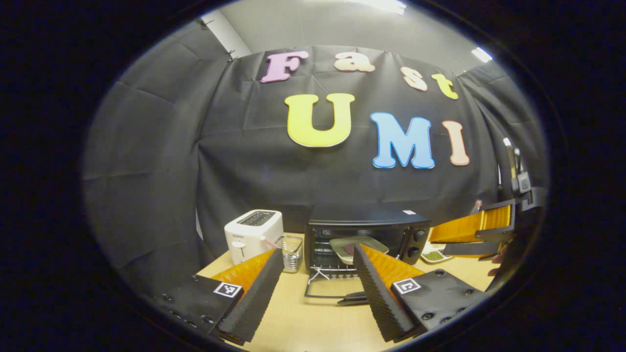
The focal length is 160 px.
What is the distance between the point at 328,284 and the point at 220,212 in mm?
680

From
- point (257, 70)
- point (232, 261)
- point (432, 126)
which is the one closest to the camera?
point (232, 261)

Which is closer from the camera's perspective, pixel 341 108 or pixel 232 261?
pixel 232 261

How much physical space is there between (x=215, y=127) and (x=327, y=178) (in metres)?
0.693

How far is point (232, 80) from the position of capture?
0.730 meters

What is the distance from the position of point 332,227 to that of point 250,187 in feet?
1.664

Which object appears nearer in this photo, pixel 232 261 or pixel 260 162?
pixel 232 261

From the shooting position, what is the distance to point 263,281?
82mm

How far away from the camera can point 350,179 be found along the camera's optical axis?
26.96 inches

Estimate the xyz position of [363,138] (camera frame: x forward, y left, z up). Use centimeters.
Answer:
(68.4, -23.9, 22.0)

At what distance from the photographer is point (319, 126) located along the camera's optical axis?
2.316ft

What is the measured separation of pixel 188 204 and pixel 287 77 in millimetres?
962

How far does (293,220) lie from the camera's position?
70.8cm

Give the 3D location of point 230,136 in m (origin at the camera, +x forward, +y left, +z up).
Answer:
(0.712, 0.430, 0.255)

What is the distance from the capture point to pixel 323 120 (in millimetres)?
705

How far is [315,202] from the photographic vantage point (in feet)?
2.289

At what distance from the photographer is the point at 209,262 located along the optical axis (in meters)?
0.658
